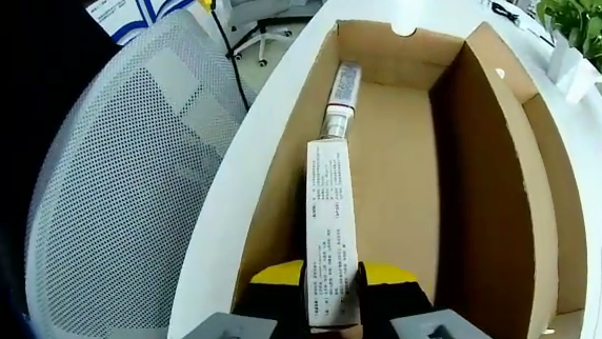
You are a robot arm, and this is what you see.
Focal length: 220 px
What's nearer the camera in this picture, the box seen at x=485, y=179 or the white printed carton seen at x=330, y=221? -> the white printed carton
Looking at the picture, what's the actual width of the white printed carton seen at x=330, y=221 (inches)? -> about 1 inch
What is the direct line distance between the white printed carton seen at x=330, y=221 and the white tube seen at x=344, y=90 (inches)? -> about 6 inches
